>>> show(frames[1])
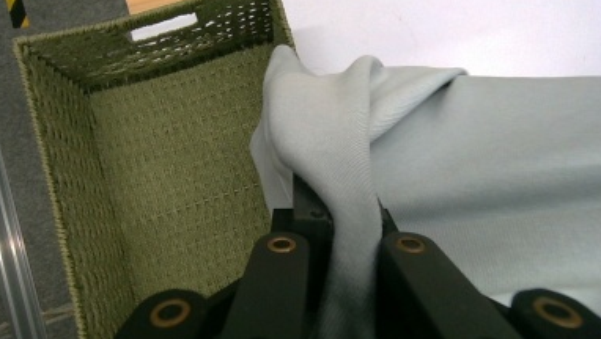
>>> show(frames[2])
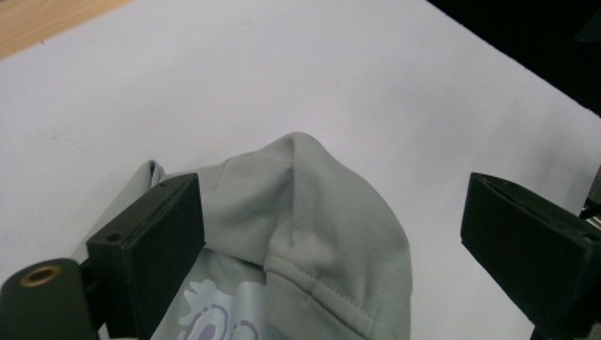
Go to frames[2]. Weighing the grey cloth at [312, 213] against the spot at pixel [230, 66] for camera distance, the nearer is the grey cloth at [312, 213].
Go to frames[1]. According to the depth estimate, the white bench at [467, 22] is 48 cm from the camera.
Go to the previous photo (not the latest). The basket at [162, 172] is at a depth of 42 cm.
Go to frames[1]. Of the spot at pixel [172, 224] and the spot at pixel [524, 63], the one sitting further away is the spot at pixel [524, 63].
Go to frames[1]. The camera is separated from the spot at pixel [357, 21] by 46 cm.
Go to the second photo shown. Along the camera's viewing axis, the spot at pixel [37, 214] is 23 cm out.
